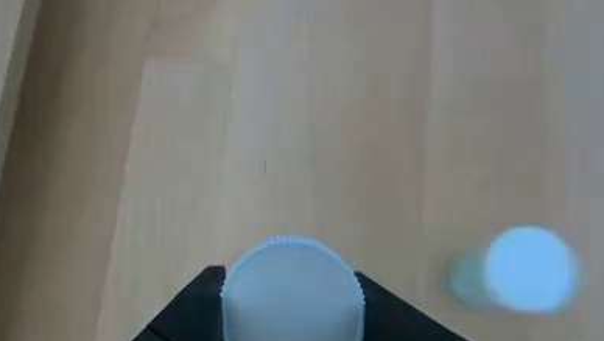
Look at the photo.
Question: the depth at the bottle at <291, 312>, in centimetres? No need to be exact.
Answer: Approximately 8 cm.

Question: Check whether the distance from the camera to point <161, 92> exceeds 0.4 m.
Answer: Nope

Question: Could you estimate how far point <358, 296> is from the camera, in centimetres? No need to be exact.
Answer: I'd say 9 cm.

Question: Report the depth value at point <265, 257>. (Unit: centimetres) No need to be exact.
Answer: 9 cm, roughly.

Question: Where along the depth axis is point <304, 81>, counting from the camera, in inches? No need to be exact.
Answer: Close to 10 in.

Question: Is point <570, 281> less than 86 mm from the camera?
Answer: Nope

